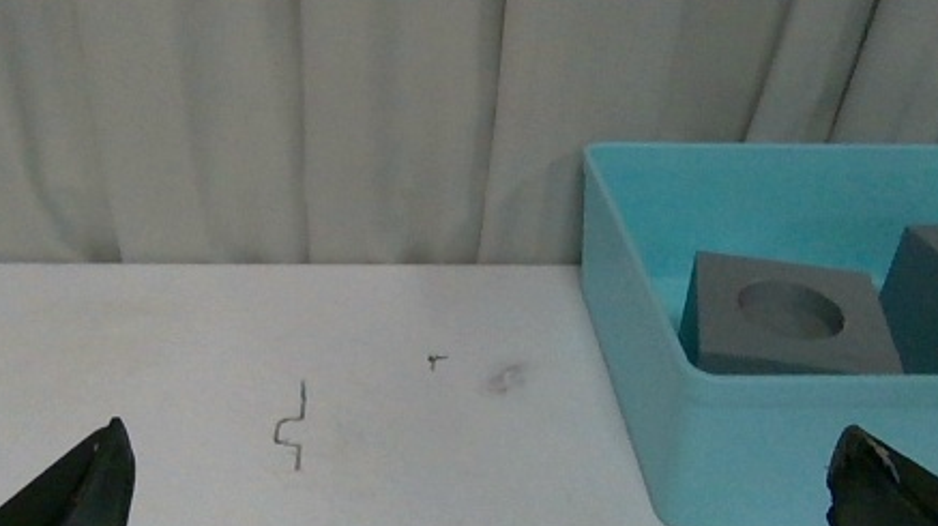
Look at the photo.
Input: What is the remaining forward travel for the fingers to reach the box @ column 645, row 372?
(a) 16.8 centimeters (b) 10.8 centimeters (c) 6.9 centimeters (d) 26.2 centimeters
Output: (d) 26.2 centimeters
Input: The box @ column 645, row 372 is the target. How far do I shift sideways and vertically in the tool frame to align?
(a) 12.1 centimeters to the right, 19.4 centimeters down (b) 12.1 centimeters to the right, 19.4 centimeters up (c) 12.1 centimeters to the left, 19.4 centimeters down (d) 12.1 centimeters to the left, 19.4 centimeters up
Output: (a) 12.1 centimeters to the right, 19.4 centimeters down
